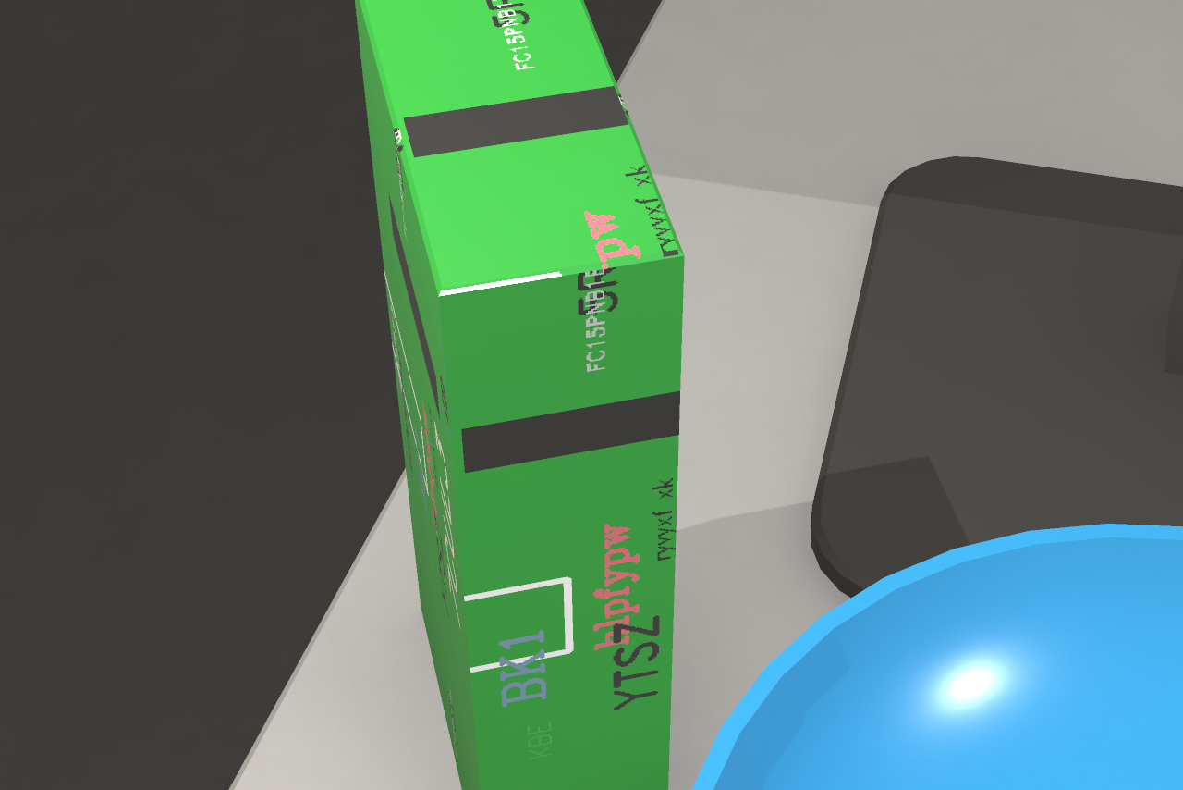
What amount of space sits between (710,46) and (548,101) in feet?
1.073

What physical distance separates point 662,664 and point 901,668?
68 mm

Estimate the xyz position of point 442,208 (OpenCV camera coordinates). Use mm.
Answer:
(-24, -29, 330)

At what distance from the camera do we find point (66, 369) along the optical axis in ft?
5.413

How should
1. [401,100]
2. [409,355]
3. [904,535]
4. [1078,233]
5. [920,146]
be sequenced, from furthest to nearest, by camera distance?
[920,146] > [1078,233] > [904,535] > [409,355] > [401,100]

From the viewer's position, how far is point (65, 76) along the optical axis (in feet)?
6.281

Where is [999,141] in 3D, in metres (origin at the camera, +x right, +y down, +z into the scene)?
(0.123, -0.077, 0.632)

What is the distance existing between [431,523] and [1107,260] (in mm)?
245

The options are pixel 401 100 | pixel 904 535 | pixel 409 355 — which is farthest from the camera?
pixel 904 535

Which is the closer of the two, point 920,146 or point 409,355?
point 409,355

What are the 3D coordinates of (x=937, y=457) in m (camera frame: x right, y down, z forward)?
(0.088, 0.016, 0.529)

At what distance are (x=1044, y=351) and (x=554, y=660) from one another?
0.218 m

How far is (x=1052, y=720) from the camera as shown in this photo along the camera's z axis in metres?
0.347

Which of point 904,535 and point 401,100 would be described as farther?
point 904,535

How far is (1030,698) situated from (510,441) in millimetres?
96

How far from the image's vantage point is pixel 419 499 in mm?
445

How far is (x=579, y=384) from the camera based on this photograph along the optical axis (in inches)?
13.30

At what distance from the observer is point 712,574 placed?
0.516 m

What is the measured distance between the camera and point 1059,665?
34.9cm

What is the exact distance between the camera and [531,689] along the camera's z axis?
0.393 meters

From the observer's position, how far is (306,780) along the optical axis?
47.5cm

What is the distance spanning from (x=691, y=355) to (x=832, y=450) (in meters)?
0.057

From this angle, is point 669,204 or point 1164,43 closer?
point 669,204
